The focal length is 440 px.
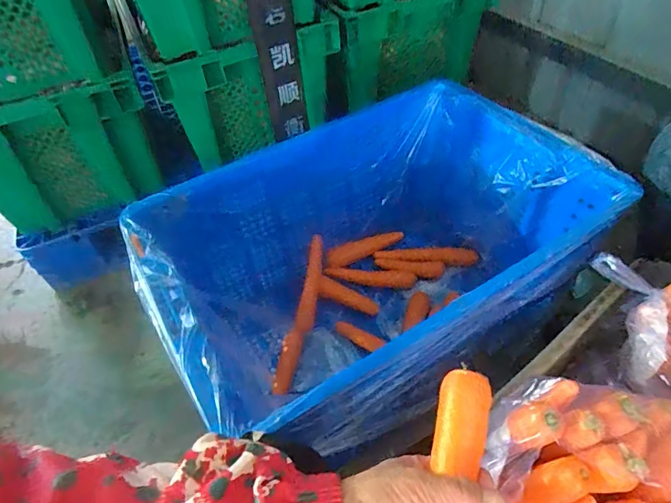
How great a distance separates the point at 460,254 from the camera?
2.699ft

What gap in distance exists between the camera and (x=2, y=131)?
2.299ft

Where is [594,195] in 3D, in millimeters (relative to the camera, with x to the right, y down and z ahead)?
(335, -72, 568)

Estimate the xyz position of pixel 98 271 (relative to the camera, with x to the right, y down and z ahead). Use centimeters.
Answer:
(-53.3, 4.4, 98.6)

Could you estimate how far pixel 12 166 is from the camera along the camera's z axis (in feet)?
2.50

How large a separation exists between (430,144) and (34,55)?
63.7 cm

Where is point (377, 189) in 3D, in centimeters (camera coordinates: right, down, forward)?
(7.7, -11.5, 81.8)

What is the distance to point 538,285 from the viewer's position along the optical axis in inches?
20.36

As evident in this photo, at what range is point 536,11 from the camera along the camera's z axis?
1006mm

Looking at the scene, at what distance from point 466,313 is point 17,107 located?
2.441ft

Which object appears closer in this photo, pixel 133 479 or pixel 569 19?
pixel 133 479

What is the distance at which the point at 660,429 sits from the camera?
38.3 cm

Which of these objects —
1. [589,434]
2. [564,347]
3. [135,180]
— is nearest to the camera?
[589,434]

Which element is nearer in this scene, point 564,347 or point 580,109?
point 564,347

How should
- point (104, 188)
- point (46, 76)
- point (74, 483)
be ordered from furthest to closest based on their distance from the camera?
point (104, 188), point (46, 76), point (74, 483)

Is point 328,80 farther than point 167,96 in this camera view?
Yes

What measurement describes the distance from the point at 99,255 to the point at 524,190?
873mm

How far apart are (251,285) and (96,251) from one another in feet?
1.31

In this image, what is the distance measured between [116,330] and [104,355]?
5.9 centimetres

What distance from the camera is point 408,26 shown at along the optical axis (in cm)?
86.6

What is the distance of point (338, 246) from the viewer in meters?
0.88

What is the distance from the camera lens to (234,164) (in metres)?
0.66

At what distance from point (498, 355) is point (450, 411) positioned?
16.84 inches
